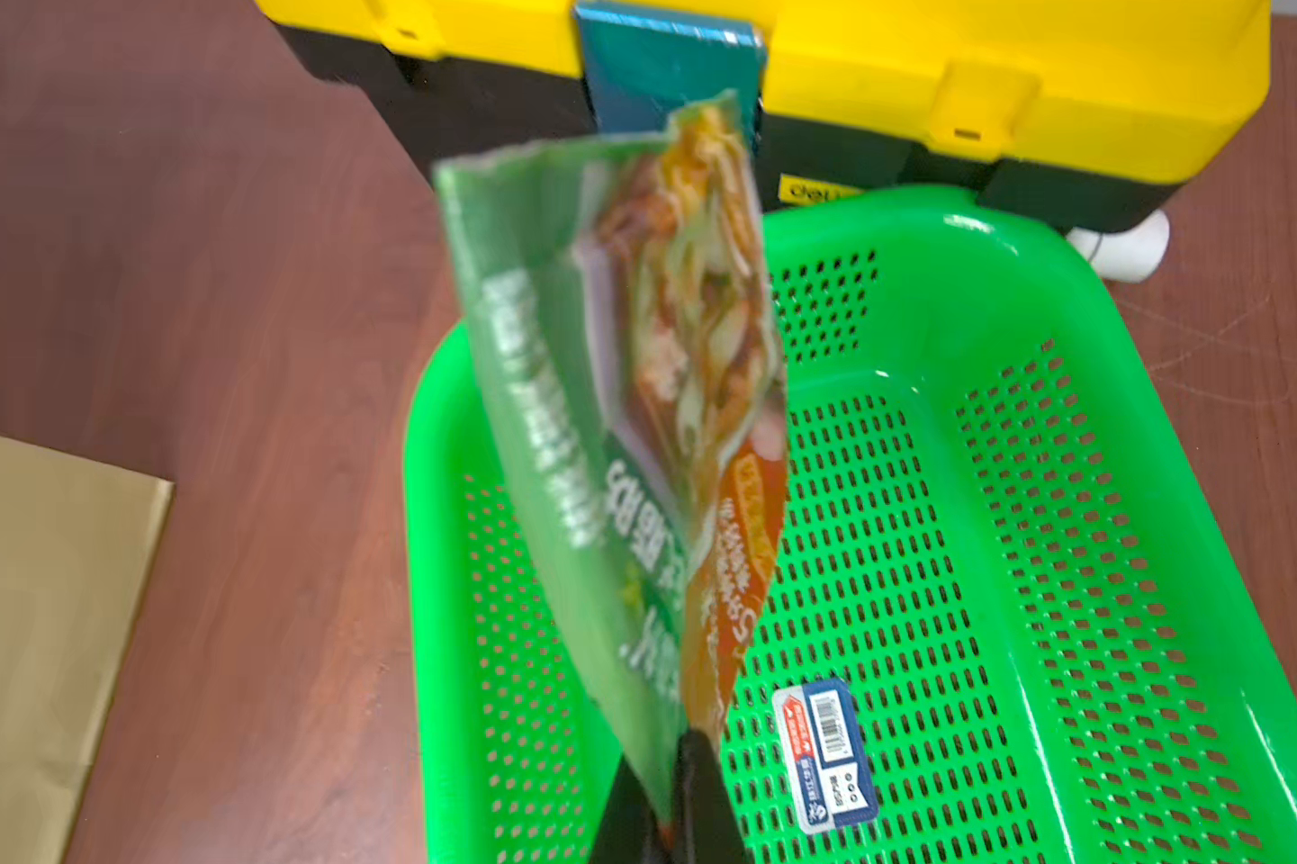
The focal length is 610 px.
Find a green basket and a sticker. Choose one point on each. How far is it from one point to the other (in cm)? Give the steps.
Green basket: pixel (1115, 825), depth ≈ 23.7 cm
Sticker: pixel (827, 765), depth ≈ 26.9 cm
Offset across the image ≈ 10.5 cm
Depth offset = 26.9 - 23.7 = 3.2 cm
Distance = sqrt(offset across the image^2 + depth offset^2) = sqrt(10.5^2 + 3.2^2) = 11.0 cm
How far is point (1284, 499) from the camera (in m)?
0.30
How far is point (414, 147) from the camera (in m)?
0.29
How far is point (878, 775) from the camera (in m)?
0.27
